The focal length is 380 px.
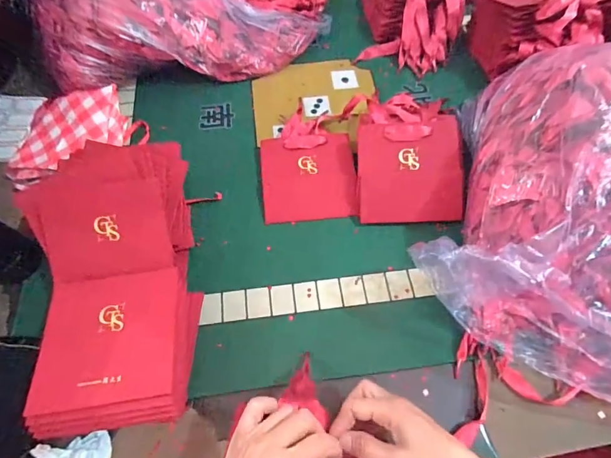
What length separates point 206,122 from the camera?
62.2cm

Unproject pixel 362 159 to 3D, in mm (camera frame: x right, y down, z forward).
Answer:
(81, -98, 542)

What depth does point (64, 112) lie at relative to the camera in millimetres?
571

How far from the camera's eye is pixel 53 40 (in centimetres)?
56.3

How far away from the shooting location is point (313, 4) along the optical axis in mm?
728

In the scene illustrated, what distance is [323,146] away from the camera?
0.579 m

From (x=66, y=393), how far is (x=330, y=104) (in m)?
0.546

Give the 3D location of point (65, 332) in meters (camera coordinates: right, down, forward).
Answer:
(-0.253, 0.109, 0.401)

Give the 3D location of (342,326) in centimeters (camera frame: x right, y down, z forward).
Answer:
(4.7, 12.3, 48.2)

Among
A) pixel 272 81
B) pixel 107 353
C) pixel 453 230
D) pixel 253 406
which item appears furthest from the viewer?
pixel 272 81

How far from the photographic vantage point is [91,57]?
583 mm

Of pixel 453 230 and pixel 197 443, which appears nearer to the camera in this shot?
pixel 197 443

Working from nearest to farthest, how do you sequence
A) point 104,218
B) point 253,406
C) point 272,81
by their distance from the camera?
point 253,406 → point 104,218 → point 272,81

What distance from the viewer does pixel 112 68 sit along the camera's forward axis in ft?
2.012

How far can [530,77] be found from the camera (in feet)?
1.598

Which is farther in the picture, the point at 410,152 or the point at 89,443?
the point at 410,152

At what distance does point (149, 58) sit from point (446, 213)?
0.508 m

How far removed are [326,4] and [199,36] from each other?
0.296 m

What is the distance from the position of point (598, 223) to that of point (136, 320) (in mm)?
480

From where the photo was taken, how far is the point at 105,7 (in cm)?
55.6

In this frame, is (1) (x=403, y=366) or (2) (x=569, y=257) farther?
(1) (x=403, y=366)

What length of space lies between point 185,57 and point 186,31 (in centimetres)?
3.9
